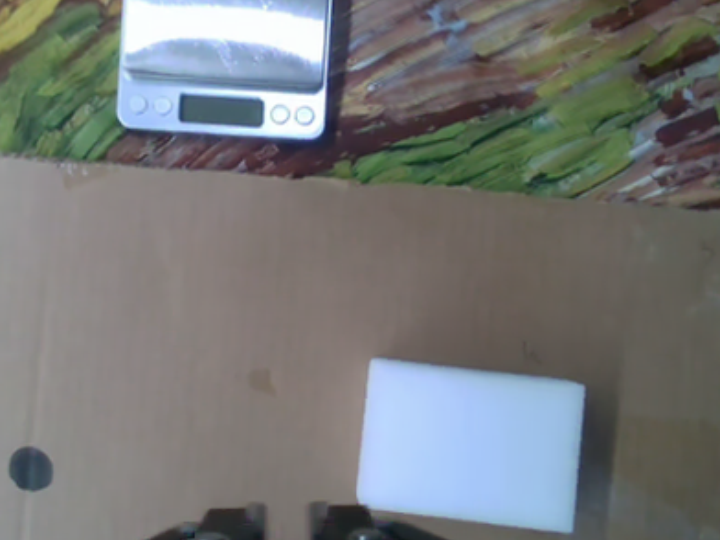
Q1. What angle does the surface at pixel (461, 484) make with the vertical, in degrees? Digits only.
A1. 86

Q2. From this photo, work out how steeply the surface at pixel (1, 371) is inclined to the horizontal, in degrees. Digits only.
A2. 1

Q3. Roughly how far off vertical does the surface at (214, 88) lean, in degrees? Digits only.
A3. 83

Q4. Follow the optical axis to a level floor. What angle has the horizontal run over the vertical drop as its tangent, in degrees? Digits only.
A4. 6

